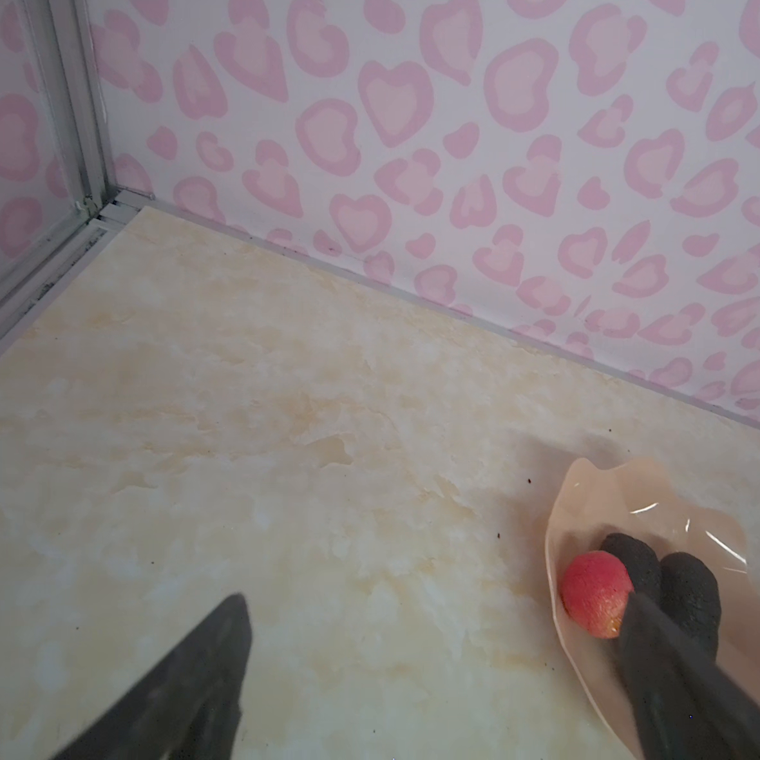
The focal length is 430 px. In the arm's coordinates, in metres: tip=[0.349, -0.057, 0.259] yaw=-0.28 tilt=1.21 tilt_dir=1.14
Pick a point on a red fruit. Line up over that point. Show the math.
Red fruit: pixel (596, 584)
Spot straight below the gripper: (279, 726)
Offset right in the picture ≈ 0.209 m
Offset up in the picture ≈ 0.078 m
Picture right, in the arm's axes = (cos(yaw), sin(yaw)) = (cos(-0.28), sin(-0.28)) = (0.961, -0.276)
Picture up, in the arm's axes = (-sin(yaw), cos(yaw)) = (0.276, 0.961)
Move = offset right · picture right + offset up · picture up = 0.209 · (0.961, -0.276) + 0.078 · (0.276, 0.961) = (0.222, 0.017) m
Target = tip + move = (0.349, -0.057) + (0.222, 0.017) = (0.571, -0.040) m
Length of the move = √(0.222² + 0.017²) = 0.223 m
Lined up already (within 0.02 m)? 0.223 ≥ 0.02, so no
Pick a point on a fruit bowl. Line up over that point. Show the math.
Fruit bowl: pixel (625, 500)
Spot straight below the gripper: (279, 726)
Offset right in the picture ≈ 0.295 m
Offset up in the picture ≈ 0.169 m
Picture right, in the arm's axes = (cos(yaw), sin(yaw)) = (cos(-0.28), sin(-0.28)) = (0.961, -0.276)
Picture up, in the arm's axes = (-sin(yaw), cos(yaw)) = (0.276, 0.961)
Move = offset right · picture right + offset up · picture up = 0.295 · (0.961, -0.276) + 0.169 · (0.276, 0.961) = (0.330, 0.081) m
Target = tip + move = (0.349, -0.057) + (0.330, 0.081) = (0.679, 0.024) m
Length of the move = √(0.330² + 0.081²) = 0.340 m
Lined up already (within 0.02 m)? 0.340 ≥ 0.02, so no
